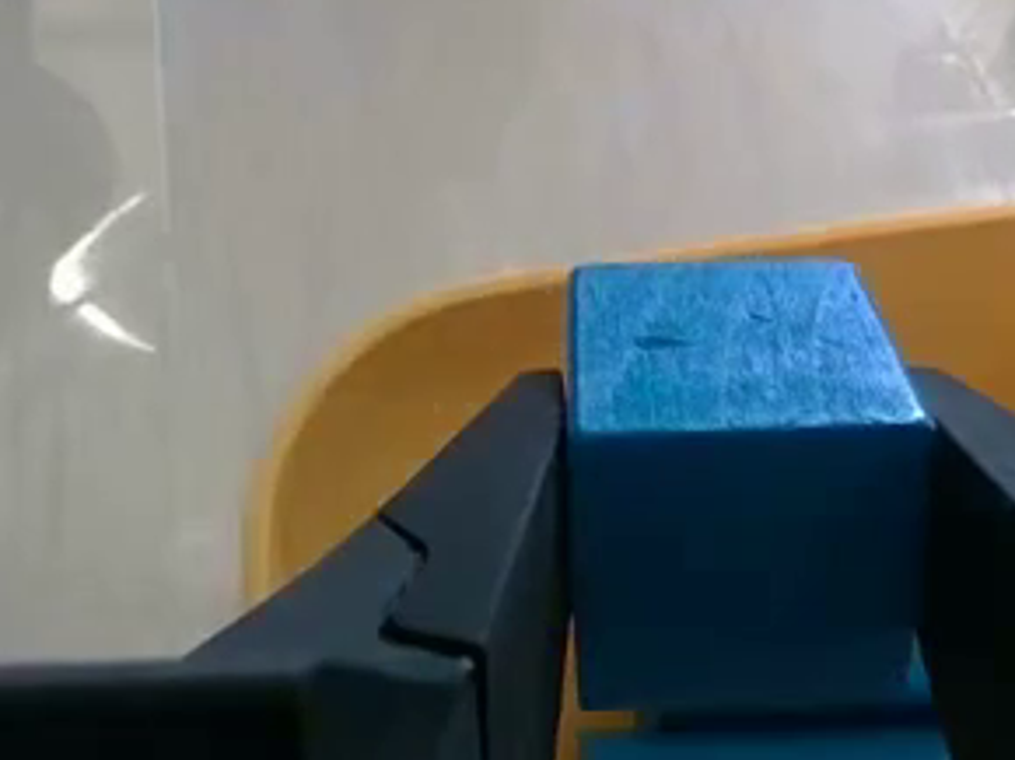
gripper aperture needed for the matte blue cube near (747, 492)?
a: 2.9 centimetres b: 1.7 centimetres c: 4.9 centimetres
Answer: a: 2.9 centimetres
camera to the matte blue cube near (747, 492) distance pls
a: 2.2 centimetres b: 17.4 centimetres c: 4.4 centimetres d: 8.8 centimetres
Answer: d: 8.8 centimetres
